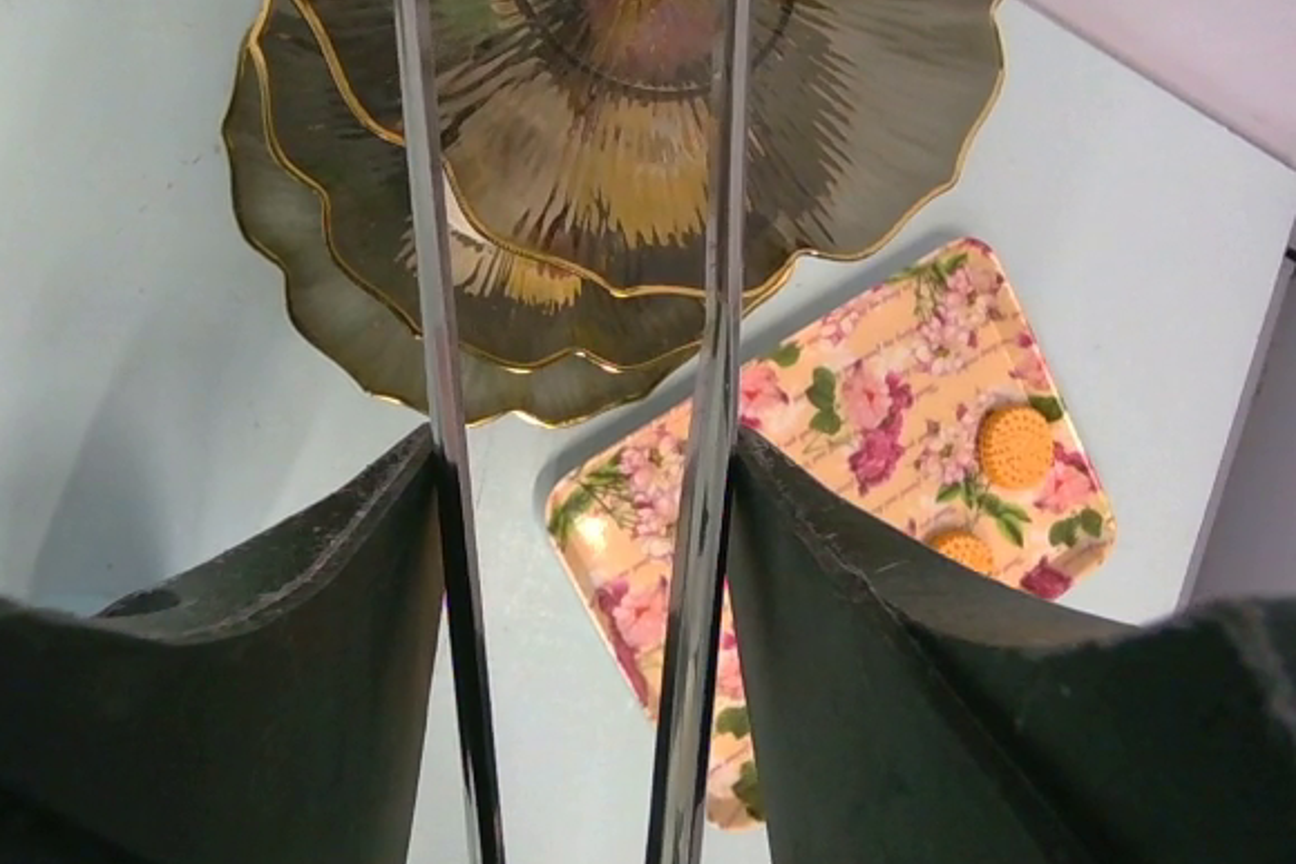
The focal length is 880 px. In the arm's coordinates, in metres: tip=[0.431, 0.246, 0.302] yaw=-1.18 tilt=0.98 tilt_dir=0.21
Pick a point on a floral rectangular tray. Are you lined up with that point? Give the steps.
Floral rectangular tray: pixel (872, 452)
Spot straight below the gripper: (441, 417)
Error right in the picture ≈ 0.234 m
Error up in the picture ≈ -0.022 m
Picture right, in the arm's axes = (cos(yaw), sin(yaw)) = (cos(-1.18), sin(-1.18)) = (0.381, -0.925)
Picture up, in the arm's axes = (-sin(yaw), cos(yaw)) = (0.925, 0.381)
Move = error right × picture right + error up × picture up = 0.234 × (0.381, -0.925) + (-0.022) × (0.925, 0.381) = (0.069, -0.225) m
New position = tip + move = (0.431, 0.246) + (0.069, -0.225) = (0.500, 0.021) m
Distance to move = √(0.069² + (-0.225)²) = 0.235 m
Lined up (within 0.02 m)? 0.235 ≥ 0.02, so no
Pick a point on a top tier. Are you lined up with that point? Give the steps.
Top tier: pixel (582, 50)
Spot straight below the gripper: (441, 417)
Error right in the picture ≈ 0.010 m
Error up in the picture ≈ 0.086 m
Picture right, in the arm's axes = (cos(yaw), sin(yaw)) = (cos(-1.18), sin(-1.18)) = (0.381, -0.925)
Picture up, in the arm's axes = (-sin(yaw), cos(yaw)) = (0.925, 0.381)
Move = error right × picture right + error up × picture up = 0.010 × (0.381, -0.925) + 0.086 × (0.925, 0.381) = (0.083, 0.024) m
New position = tip + move = (0.431, 0.246) + (0.083, 0.024) = (0.514, 0.270) m
Distance to move = √(0.083² + 0.024²) = 0.086 m
Lined up (within 0.02 m)? 0.086 ≥ 0.02, so no
